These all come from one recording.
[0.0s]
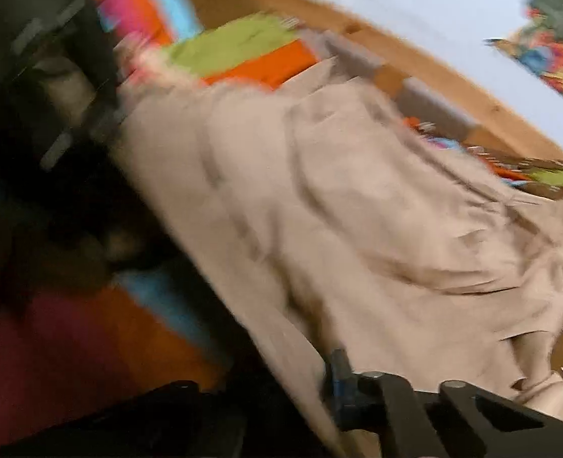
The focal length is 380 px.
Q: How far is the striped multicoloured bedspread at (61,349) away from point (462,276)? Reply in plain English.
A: It's about 28.9 centimetres.
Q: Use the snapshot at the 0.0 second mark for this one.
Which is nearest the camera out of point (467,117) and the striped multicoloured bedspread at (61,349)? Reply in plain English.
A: The striped multicoloured bedspread at (61,349) sits closer.
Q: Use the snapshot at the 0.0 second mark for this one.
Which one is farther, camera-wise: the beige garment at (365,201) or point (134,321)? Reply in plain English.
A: The beige garment at (365,201) is farther.
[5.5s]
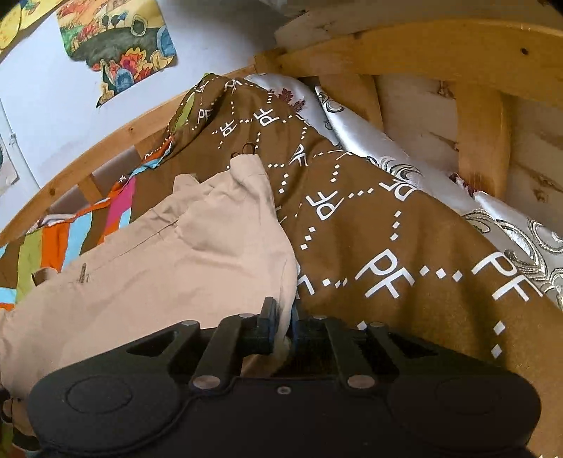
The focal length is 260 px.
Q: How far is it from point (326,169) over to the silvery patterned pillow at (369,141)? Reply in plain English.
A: It's about 6.8 centimetres.
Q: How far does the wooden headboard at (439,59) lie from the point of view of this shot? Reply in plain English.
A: Somewhere near 16.5 centimetres.
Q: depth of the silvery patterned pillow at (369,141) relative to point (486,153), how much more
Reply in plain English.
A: Roughly 8.8 centimetres farther from the camera.
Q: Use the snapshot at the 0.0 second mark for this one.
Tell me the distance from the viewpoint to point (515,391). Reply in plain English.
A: The depth is 19.1 centimetres.
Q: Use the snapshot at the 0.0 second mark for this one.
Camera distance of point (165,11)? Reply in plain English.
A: Somewhere near 49.7 centimetres.
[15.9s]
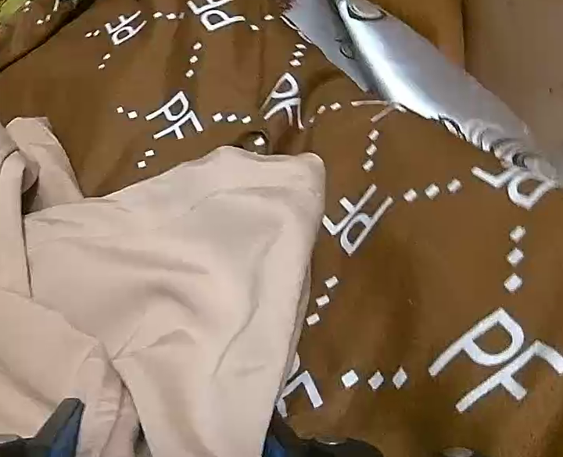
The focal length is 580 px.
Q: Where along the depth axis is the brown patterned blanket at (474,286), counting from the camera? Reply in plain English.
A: The brown patterned blanket at (474,286) sits about 16.6 centimetres away.
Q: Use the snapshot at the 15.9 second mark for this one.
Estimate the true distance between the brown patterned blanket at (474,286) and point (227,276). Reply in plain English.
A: It's about 7.3 centimetres.
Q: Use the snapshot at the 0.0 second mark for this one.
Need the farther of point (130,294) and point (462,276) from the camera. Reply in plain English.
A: Point (462,276), by depth.
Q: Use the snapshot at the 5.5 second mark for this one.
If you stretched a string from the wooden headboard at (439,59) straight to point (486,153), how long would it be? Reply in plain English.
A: About 9.5 centimetres, straight-line.
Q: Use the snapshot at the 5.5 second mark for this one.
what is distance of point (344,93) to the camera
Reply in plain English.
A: Maybe 33.0 centimetres.
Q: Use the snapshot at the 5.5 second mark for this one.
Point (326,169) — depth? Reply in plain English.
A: 25.6 centimetres from the camera.
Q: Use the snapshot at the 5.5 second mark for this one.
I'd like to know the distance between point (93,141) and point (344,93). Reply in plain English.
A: They're about 62.6 centimetres apart.
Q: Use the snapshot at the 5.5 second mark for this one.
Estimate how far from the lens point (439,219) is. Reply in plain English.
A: Looks like 13.8 centimetres.
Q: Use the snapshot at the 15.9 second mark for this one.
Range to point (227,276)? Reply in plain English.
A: About 16.9 centimetres.
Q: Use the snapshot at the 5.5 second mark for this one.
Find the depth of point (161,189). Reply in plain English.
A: About 42.4 centimetres from the camera.
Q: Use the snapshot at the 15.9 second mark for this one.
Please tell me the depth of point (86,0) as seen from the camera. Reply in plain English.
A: That's 41.6 centimetres.
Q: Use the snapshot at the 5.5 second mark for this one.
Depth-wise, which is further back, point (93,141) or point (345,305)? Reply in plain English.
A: It's point (93,141).
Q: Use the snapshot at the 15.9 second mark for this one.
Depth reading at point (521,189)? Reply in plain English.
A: Somewhere near 18.9 centimetres.
